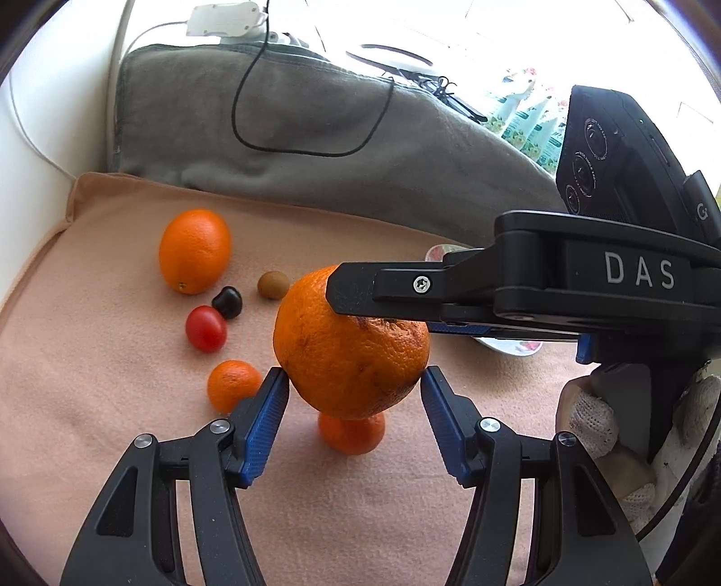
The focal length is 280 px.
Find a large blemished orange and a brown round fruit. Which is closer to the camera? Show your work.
Large blemished orange: at (352, 347), depth: about 10.0 cm
Brown round fruit: at (273, 285), depth: about 22.4 cm
Depths: 10.0 < 22.4
Closer: large blemished orange
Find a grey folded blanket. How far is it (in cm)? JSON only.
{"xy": [317, 144], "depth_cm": 27.4}
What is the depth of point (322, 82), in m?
0.220
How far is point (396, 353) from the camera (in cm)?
10.3
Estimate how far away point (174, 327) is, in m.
0.180
